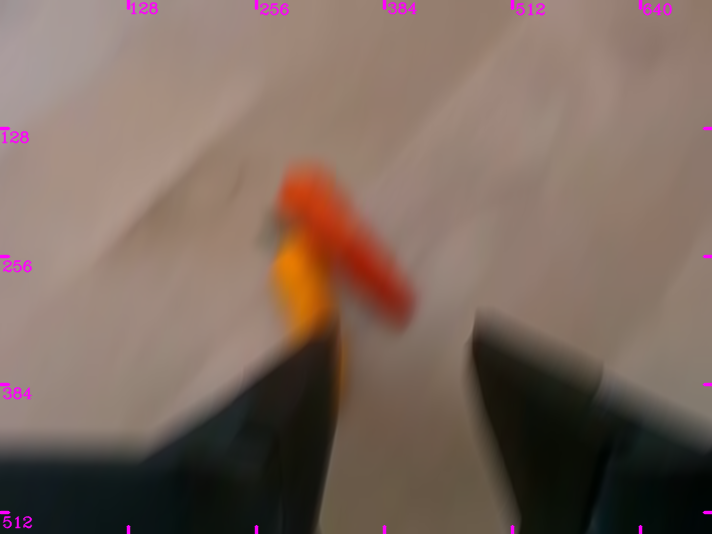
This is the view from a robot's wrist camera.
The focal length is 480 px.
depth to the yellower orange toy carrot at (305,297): 0.13 meters
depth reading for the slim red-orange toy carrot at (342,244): 0.14 meters
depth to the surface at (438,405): 0.14 meters
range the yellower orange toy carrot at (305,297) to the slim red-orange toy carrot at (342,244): 0.02 meters
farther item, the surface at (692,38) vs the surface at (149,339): the surface at (692,38)
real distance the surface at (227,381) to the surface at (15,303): 0.07 meters
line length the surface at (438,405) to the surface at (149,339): 0.08 meters
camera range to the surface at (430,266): 0.15 meters
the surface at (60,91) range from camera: 0.15 meters
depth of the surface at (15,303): 0.14 meters
